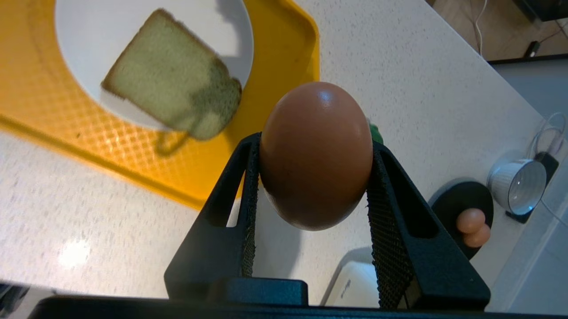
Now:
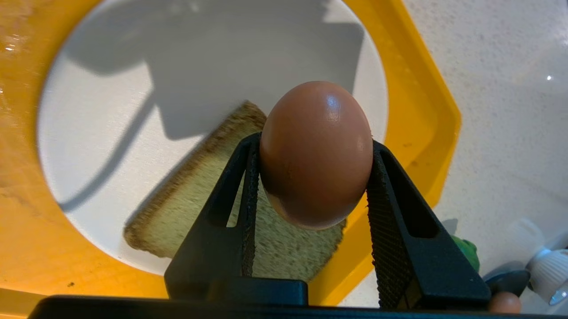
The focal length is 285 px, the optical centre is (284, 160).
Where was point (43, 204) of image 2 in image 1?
[59, 70]
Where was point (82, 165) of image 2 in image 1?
[75, 39]
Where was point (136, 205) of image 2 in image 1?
[106, 68]
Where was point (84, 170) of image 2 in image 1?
[76, 43]
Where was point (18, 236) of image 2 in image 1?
[48, 89]
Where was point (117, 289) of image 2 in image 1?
[104, 141]
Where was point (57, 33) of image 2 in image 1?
out of view
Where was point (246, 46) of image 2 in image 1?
out of view
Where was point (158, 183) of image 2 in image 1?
[115, 54]
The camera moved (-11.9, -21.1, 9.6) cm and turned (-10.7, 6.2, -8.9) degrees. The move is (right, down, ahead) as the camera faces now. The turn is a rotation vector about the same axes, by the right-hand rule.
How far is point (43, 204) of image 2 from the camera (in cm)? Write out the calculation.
Match in image 1: (59, 70)
Lens distortion: small
Corrected for the turn = (59, 70) rotated by (10.7, -6.2, 8.9) degrees = (2, -52)
Disparity in y = -52 − 204 = -256 px
Pixels from centre = -52 − 160 = -212 px
Depth = (focal length × move down − pixels from centre × move ahead) / disparity = (285 × (-21.1) − (-212) × 9.6) / (-256) = (-6013.5 − (-2035.2)) / (-256) = -3978.3 / (-256) = 15.5 cm
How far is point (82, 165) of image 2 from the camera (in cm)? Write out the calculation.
Match in image 1: (75, 39)
Lens distortion: small
Corrected for the turn = (75, 39) rotated by (10.7, -6.2, 8.9) degrees = (23, -89)
Disparity in y = -89 − 165 = -254 px
Pixels from centre = -89 − 160 = -249 px
Depth = (focal length × move down − pixels from centre × move ahead) / disparity = (285 × (-21.1) − (-249) × 9.6) / (-254) = (-6013.5 − (-2390.4)) / (-254) = -3623.1 / (-254) = 14.3 cm
